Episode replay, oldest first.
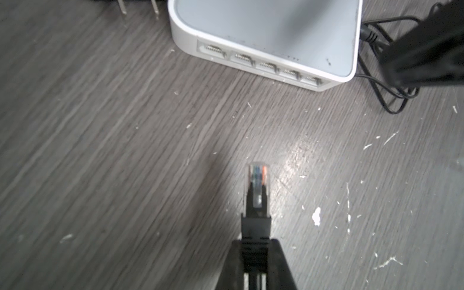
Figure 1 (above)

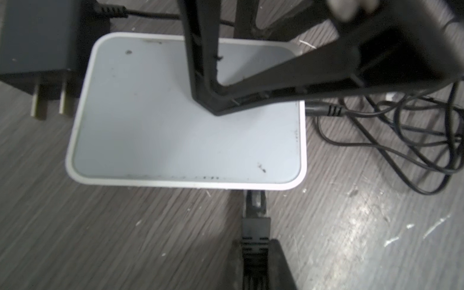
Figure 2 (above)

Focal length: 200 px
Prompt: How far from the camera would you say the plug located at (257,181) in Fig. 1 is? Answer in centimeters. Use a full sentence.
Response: In camera coordinates, the plug located at (257,181) in Fig. 1 has a depth of 8.6cm.

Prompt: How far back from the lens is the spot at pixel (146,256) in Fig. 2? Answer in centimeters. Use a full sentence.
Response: The estimated depth of the spot at pixel (146,256) in Fig. 2 from the camera is 10.2cm.

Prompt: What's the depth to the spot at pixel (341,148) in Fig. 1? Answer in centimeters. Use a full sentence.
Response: The spot at pixel (341,148) in Fig. 1 appears at a camera distance of 13.5cm.

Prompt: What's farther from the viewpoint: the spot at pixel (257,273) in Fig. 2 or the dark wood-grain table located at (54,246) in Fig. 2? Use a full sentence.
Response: Of the pair the spot at pixel (257,273) in Fig. 2 and the dark wood-grain table located at (54,246) in Fig. 2, the one farther out is the dark wood-grain table located at (54,246) in Fig. 2.

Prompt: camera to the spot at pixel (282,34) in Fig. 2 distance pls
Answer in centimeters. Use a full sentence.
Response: The photo places the spot at pixel (282,34) in Fig. 2 at a depth of 10.0cm.

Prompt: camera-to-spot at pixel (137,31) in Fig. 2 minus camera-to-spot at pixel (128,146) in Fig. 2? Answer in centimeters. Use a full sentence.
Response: Relative to the spot at pixel (128,146) in Fig. 2, the spot at pixel (137,31) in Fig. 2 is further back by 3.6cm.

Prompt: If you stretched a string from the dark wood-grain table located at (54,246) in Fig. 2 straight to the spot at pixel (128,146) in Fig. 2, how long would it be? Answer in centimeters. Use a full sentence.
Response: distance from the dark wood-grain table located at (54,246) in Fig. 2 to the spot at pixel (128,146) in Fig. 2 is roughly 6.1cm

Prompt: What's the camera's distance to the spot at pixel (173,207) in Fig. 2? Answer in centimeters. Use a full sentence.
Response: In camera coordinates, the spot at pixel (173,207) in Fig. 2 has a depth of 10.6cm.

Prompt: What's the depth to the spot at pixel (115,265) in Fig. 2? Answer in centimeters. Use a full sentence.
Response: The depth of the spot at pixel (115,265) in Fig. 2 is 10.3cm.

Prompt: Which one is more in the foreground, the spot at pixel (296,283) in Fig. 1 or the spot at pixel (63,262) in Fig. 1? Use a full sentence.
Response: Between the spot at pixel (63,262) in Fig. 1 and the spot at pixel (296,283) in Fig. 1, the nearer to the camera turns out to be the spot at pixel (63,262) in Fig. 1.

